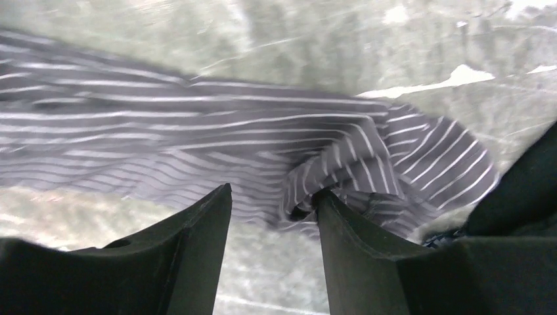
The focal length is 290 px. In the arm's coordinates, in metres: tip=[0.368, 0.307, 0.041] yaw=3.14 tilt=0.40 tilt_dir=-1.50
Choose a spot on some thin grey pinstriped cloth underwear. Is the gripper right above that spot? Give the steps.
Thin grey pinstriped cloth underwear: pixel (122, 127)
Spot straight below the gripper: (275, 166)
Offset right in the image ≈ -0.085 m
Offset up in the image ≈ 0.027 m
Image right, in the arm's axes = (cos(yaw), sin(yaw)) = (cos(3.14), sin(3.14)) = (-1.000, 0.002)
Image up, in the arm's axes = (-sin(yaw), cos(yaw)) = (-0.002, -1.000)
Move = offset right · image right + offset up · image up = -0.085 · (-1.000, 0.002) + 0.027 · (-0.002, -1.000) = (0.085, -0.027) m
New position = tip + move = (0.368, 0.307) + (0.085, -0.027) = (0.453, 0.280) m
Length of the move = √(0.085² + (-0.027)²) = 0.089 m
Lined up (within 0.02 m)? 0.089 ≥ 0.02, so no
